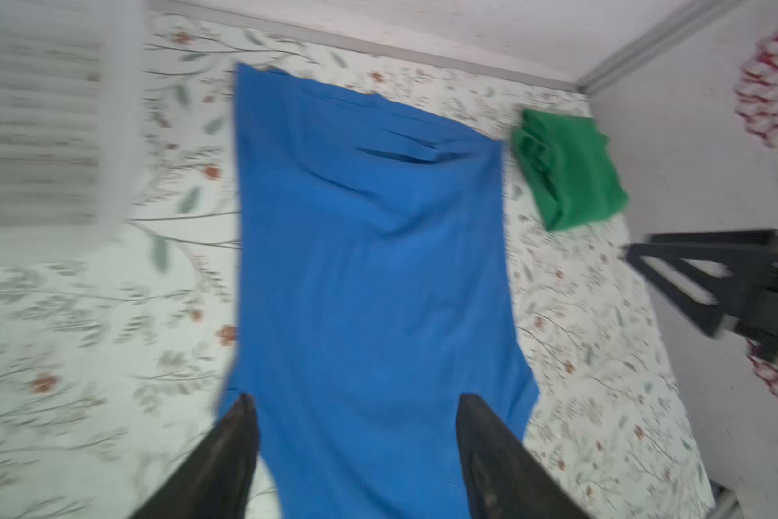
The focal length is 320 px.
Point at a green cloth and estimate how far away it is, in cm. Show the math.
Location: (559, 144)
Edges: (548, 113), (587, 222)
Size in pixels = sqrt((587 - 548)**2 + (222 - 113)**2) = 116 px
Actual size ~ 18.2 cm
Depth = focal length * actual size / size in pixels = 320 * 18.2 / 116 = 50.2 cm
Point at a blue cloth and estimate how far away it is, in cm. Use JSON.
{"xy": [377, 328], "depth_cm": 35.7}
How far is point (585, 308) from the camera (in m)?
0.510
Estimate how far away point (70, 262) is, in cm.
26.3
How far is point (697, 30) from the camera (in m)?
0.555
